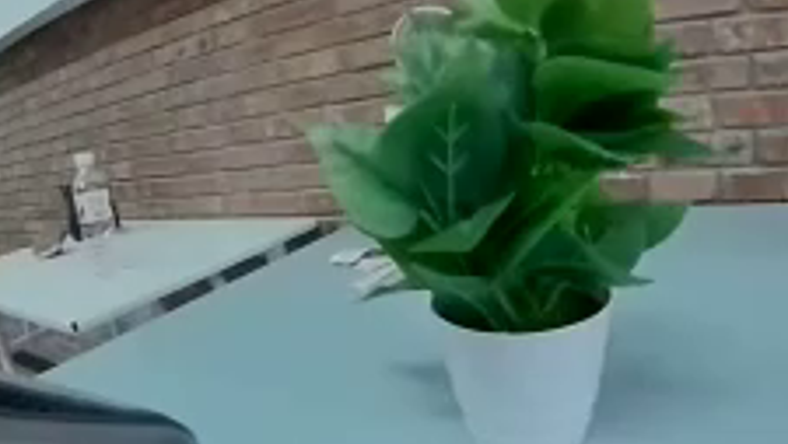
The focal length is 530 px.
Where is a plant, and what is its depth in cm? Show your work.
Pixel: (520, 194)
Endpoints: (378, 249), (668, 47)
Span in pixels = √((668 − 378)² + (249 − 47)²) = 353 px
Real span ≈ 16.8 cm
Distance = focal length × real span / span in pixels = 530 × 16.8 / 353 = 25.2 cm
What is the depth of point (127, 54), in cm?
133.4
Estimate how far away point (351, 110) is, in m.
1.024
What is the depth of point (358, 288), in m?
0.628
